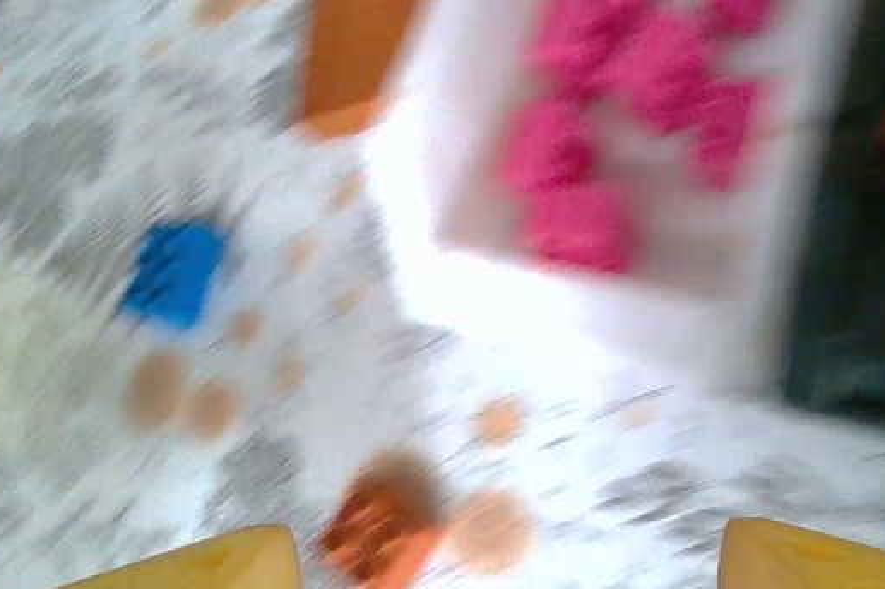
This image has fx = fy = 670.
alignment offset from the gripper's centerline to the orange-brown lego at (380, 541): left 41mm and down 96mm
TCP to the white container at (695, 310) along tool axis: 93mm
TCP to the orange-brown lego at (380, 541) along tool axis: 99mm
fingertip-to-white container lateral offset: right 52mm
